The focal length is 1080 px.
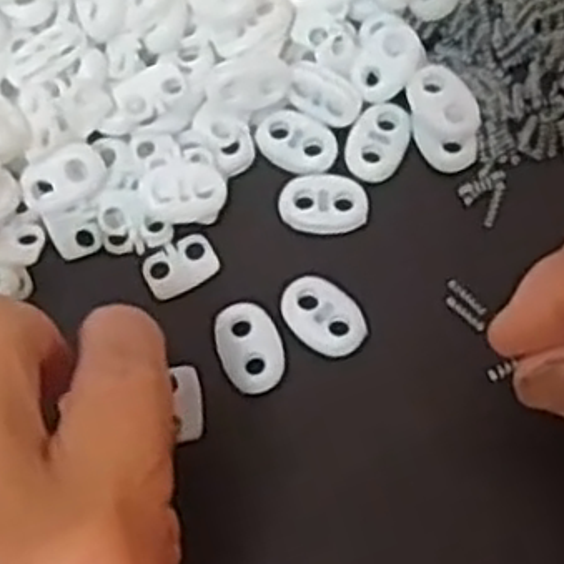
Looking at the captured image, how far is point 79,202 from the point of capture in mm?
275

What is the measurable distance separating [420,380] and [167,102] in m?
0.094

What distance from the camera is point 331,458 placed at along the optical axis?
0.263 metres

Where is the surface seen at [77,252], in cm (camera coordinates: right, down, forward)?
(-5.3, -0.8, 27.9)

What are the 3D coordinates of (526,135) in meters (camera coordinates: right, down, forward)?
(0.065, -0.039, 0.281)

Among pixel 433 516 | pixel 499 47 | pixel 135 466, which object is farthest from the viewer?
pixel 499 47

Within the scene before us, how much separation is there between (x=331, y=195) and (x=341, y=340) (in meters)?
0.038

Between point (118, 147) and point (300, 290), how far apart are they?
0.198 feet

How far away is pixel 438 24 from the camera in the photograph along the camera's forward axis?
292 millimetres

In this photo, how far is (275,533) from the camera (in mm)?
259

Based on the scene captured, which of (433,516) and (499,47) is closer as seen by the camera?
(433,516)

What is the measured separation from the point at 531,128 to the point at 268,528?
0.402 feet

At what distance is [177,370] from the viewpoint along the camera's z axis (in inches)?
10.55

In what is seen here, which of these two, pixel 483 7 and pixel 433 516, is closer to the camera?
pixel 433 516

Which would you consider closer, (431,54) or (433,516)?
(433,516)

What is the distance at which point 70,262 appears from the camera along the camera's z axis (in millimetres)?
280

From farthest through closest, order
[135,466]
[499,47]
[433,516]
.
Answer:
[499,47] → [433,516] → [135,466]

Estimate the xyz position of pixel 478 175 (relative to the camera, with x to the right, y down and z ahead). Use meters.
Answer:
(0.052, -0.028, 0.280)

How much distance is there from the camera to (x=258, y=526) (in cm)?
25.9

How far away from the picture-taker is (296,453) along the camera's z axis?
0.263 metres

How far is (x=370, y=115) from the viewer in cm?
28.3

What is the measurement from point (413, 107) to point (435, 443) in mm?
86

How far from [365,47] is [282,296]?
7.1 cm
